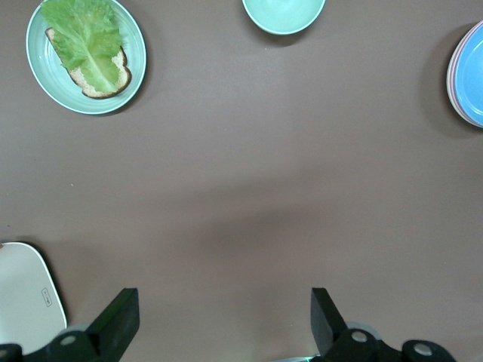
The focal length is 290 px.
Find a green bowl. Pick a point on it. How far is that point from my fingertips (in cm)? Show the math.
Where the fingertips would meet: at (225, 294), depth ≈ 16.4 cm
Green bowl: at (279, 16), depth ≈ 49.1 cm
Ahead = object depth − fingertip depth = 49.1 − 16.4 = 32.7 cm
Right of the fingertips ≈ 7.1 cm
Down from the fingertips ≈ -34.5 cm
Distance = √(ahead² + right² + down²) = √(32.7² + 7.1² + (-34.5)²) = 48.1 cm
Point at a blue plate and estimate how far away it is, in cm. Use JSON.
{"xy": [54, 79], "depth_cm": 51.1}
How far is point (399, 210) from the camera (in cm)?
58.3
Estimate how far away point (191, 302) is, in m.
0.622
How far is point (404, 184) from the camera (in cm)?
57.1
